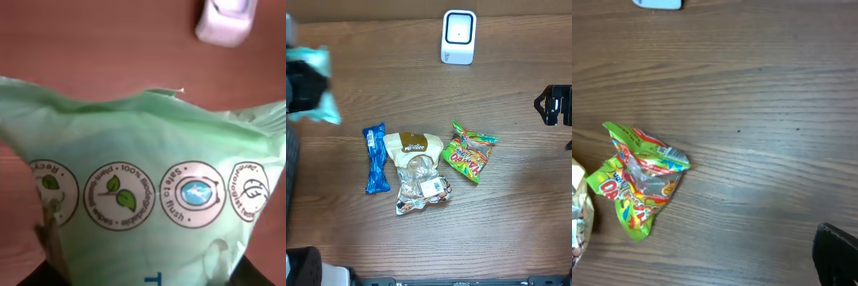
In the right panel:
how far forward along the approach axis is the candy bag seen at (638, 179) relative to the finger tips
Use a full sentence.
Measured along the approach axis, the fingertips are short of the candy bag seen at (638, 179) by 22.2 cm.
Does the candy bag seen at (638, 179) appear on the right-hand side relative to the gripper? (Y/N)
N
